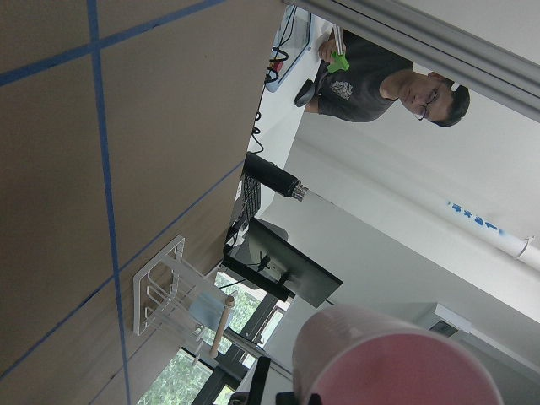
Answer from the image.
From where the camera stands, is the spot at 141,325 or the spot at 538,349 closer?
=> The spot at 141,325 is closer.
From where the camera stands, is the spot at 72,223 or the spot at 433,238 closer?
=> The spot at 72,223 is closer.
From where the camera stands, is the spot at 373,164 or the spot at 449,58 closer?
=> The spot at 449,58 is closer.
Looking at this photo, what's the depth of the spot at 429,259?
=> Close to 2.40 m.
